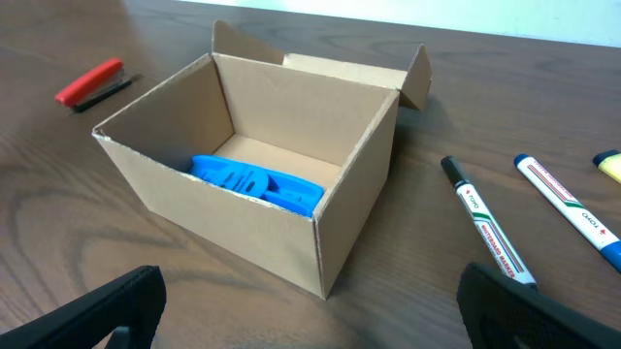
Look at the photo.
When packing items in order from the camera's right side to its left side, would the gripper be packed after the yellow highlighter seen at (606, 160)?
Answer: yes
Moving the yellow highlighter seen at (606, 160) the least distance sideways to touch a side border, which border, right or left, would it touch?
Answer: right
